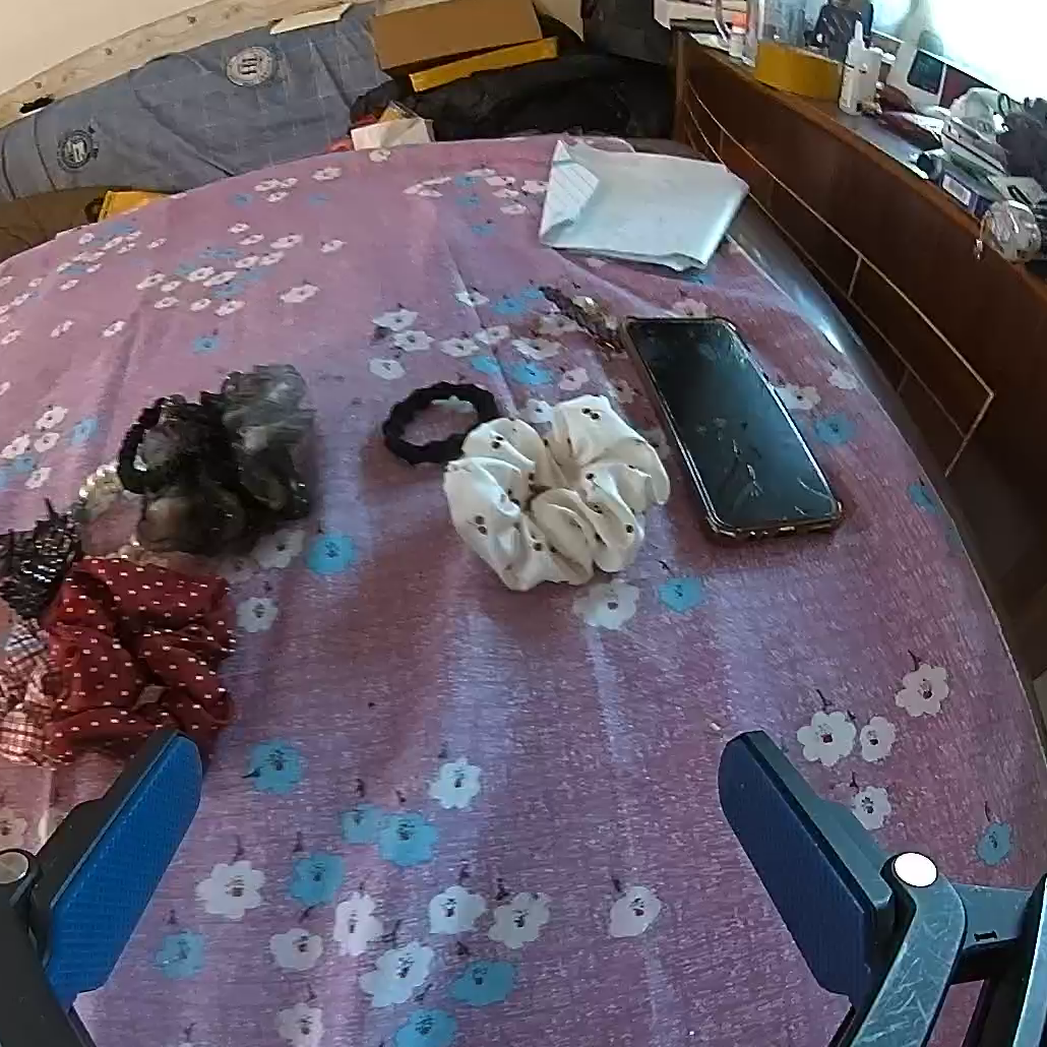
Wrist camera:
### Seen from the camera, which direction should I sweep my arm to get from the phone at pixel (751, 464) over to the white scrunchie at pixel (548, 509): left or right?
left

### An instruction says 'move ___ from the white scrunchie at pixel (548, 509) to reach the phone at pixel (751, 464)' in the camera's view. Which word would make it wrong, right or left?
left

